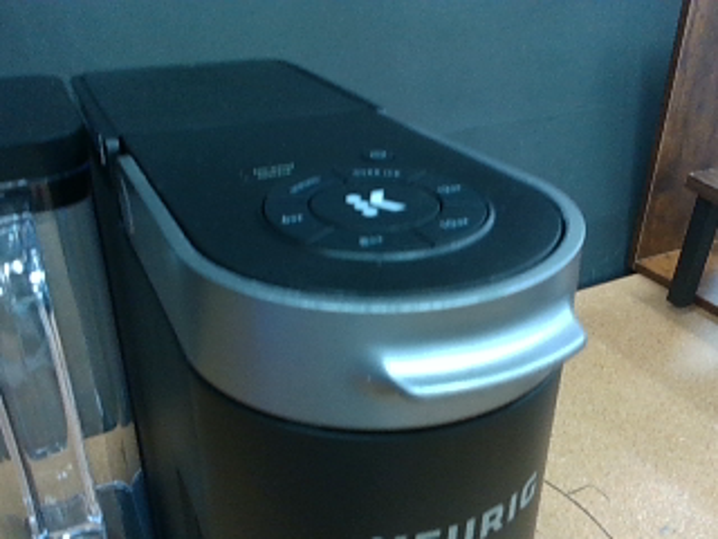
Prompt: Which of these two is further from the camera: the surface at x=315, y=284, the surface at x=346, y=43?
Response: the surface at x=346, y=43

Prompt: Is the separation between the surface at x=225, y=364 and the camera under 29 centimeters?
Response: yes

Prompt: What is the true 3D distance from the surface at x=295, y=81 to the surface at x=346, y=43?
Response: roughly 26.5 centimeters

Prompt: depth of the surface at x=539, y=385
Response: roughly 18.5 centimeters

